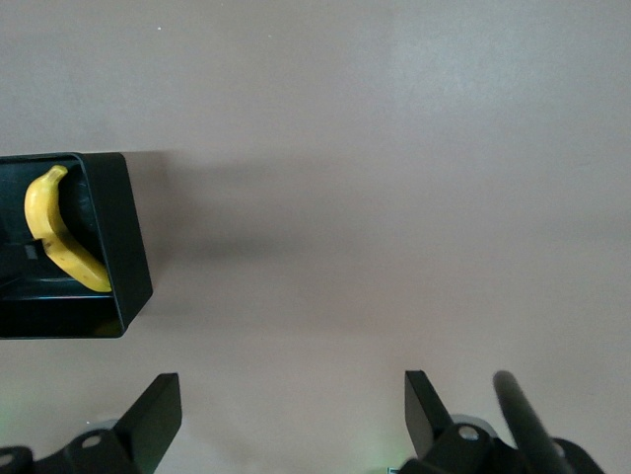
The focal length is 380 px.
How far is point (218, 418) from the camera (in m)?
0.664
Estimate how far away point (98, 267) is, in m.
0.556
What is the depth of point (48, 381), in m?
0.669
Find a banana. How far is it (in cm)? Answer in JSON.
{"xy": [44, 221], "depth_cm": 51.8}
